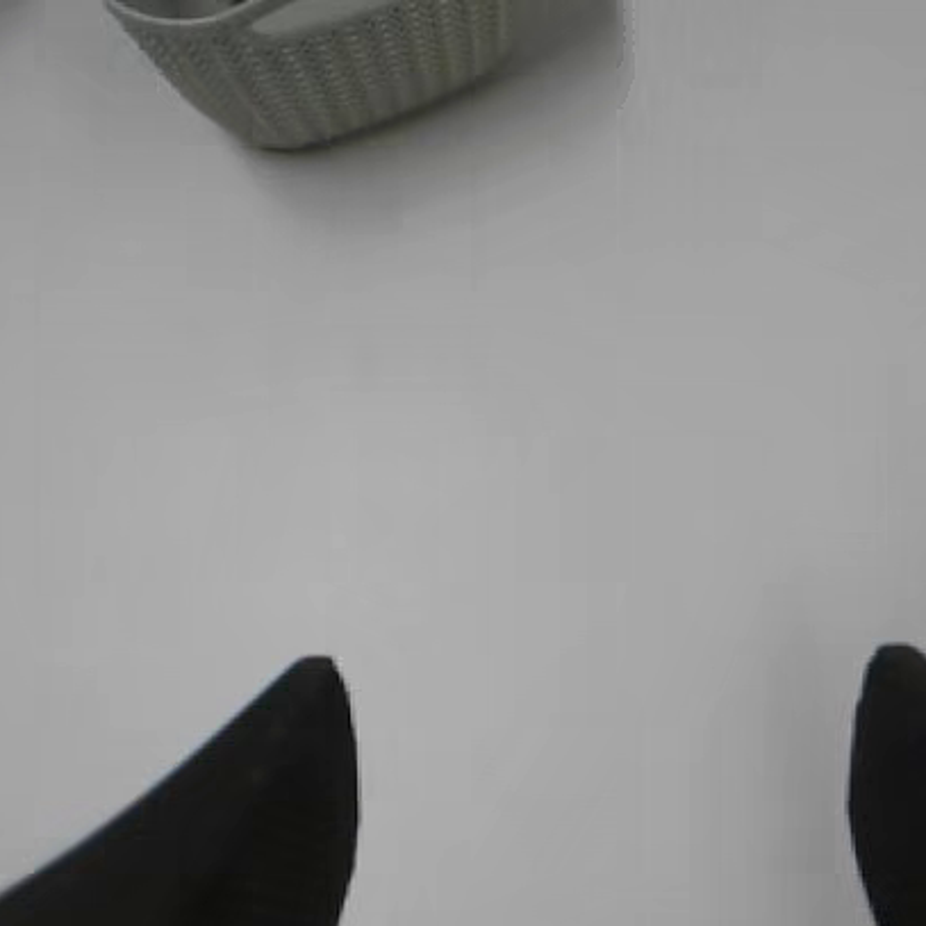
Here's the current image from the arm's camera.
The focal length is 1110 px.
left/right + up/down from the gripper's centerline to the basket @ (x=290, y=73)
Left: 0.10 m, up: 0.05 m
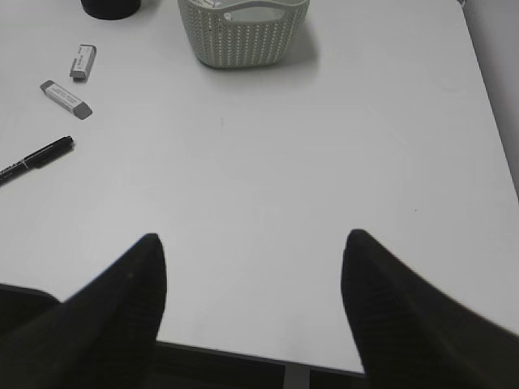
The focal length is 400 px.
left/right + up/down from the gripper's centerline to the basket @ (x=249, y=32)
Left: 0.00 m, up: 0.04 m
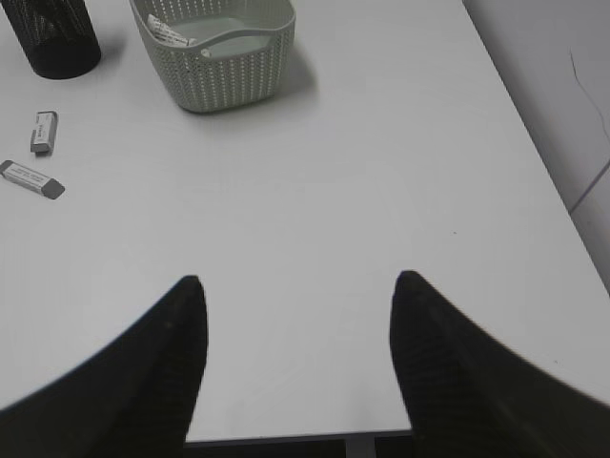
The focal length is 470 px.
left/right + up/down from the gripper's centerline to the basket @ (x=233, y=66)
Left: 0.06 m, up: 0.01 m
